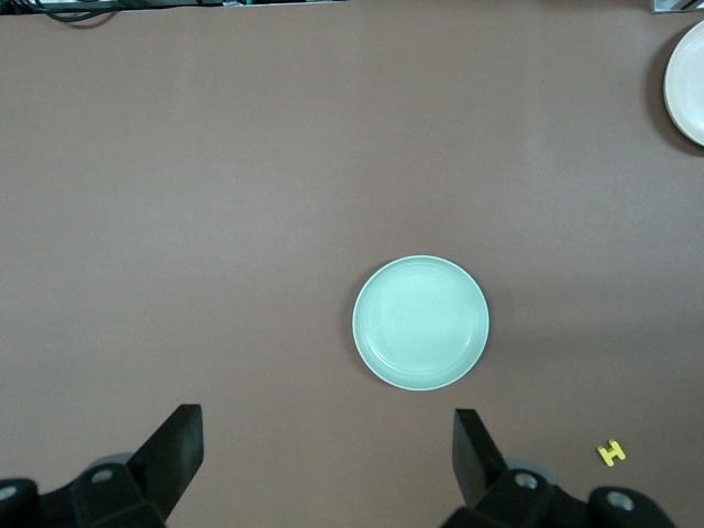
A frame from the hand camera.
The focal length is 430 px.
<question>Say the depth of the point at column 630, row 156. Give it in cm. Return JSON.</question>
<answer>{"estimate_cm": 63.4}</answer>
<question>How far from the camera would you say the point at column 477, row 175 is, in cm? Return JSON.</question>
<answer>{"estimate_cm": 63.8}</answer>
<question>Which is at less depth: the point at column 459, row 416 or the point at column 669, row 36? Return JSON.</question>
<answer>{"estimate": "point at column 459, row 416"}</answer>
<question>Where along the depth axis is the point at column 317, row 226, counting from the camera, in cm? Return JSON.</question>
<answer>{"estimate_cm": 64.5}</answer>
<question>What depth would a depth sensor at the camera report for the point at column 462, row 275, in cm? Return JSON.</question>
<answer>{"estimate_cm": 62.4}</answer>
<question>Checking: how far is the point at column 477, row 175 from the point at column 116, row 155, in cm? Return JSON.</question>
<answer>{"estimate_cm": 54.9}</answer>
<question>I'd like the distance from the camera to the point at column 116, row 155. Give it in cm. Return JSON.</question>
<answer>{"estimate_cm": 64.4}</answer>
